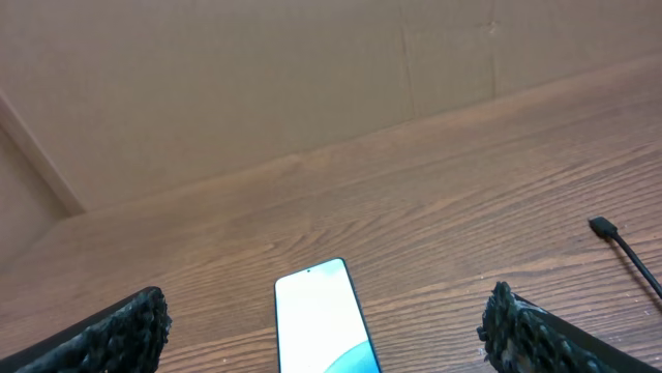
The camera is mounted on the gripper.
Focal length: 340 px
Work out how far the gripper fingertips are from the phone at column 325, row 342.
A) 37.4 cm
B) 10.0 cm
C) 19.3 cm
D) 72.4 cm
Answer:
C
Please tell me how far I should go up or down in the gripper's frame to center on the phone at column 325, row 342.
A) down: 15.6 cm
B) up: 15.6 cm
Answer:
A
